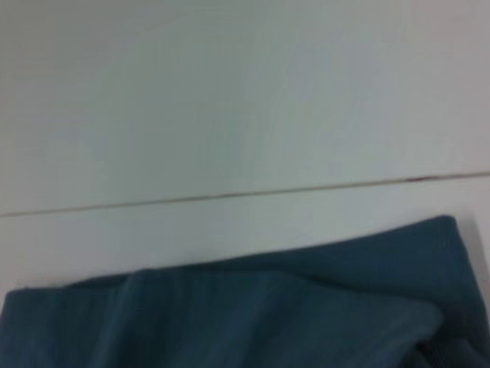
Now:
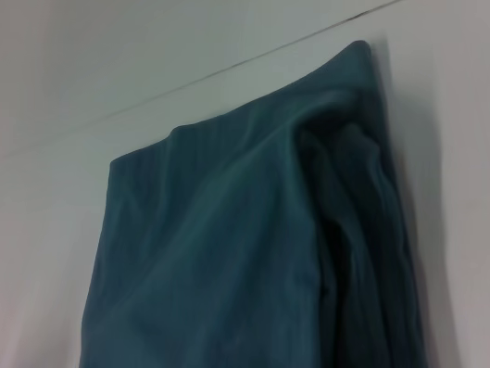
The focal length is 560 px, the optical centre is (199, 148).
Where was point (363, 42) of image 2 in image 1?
[452, 218]
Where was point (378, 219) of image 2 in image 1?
out of view
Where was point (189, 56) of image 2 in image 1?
[157, 169]
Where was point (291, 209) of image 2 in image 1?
out of view
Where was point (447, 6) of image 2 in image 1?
out of view
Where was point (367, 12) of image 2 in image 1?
[437, 177]
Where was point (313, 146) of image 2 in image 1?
out of view
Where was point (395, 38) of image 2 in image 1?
[489, 222]
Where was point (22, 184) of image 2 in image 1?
out of view
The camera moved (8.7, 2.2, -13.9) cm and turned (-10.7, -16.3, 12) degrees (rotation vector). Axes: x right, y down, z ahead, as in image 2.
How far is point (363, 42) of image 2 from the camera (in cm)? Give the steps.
In image 1: (452, 218)
Lens distortion: small
Corrected for the turn = (452, 218) rotated by (10.7, 16.3, -12) degrees = (679, 32)
Disparity in x = 679 - 363 = 316 px
Pixels from centre = 679 - 199 = 480 px
Depth = (focal length × move right - pixels from centre × move ahead) / disparity = (560 × 8.7 - 480 × (-13.9)) / 316 = (4872 - (-6672)) / 316 = 11544 / 316 = 36.5 cm
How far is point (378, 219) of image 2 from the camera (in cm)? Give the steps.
In image 1: out of view, so can't triangulate
Depth ≈ 30.4 cm
